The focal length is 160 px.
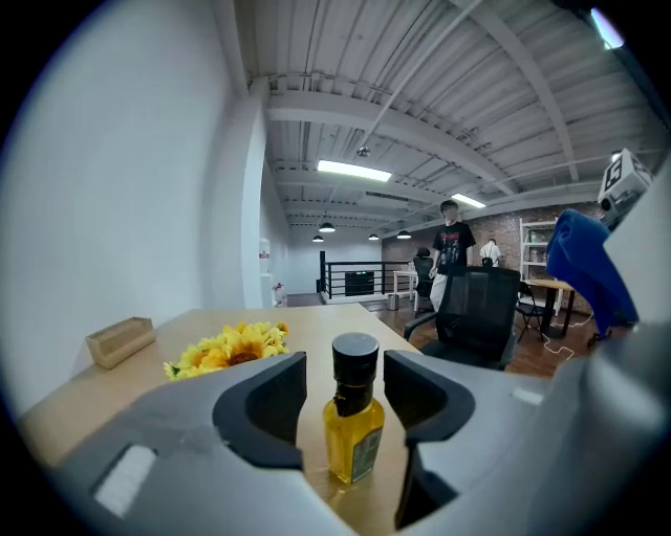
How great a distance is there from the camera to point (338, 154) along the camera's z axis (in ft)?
8.24

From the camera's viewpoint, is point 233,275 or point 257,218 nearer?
point 233,275

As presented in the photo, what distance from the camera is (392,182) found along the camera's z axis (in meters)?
3.50

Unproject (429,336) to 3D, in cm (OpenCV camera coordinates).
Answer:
(120.4, 88.6, 184.7)

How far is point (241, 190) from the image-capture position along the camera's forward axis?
100.1cm

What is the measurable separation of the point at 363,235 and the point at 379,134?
3.12 metres

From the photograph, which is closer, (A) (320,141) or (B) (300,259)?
(A) (320,141)

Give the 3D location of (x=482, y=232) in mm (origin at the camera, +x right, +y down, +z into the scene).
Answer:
(4131, -1073, 3552)

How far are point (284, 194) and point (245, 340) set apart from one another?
4709mm

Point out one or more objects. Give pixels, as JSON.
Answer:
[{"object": "bottle", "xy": [353, 428]}]

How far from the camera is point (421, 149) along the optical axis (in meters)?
2.12

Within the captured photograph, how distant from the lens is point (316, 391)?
0.908 feet

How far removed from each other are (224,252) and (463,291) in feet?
5.51

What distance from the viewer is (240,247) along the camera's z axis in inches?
40.55

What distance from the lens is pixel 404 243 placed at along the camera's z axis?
15.752 ft

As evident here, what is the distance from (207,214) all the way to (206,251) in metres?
0.27

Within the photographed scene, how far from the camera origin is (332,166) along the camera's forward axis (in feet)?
6.67

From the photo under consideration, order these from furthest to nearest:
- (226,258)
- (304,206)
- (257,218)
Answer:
(304,206)
(257,218)
(226,258)
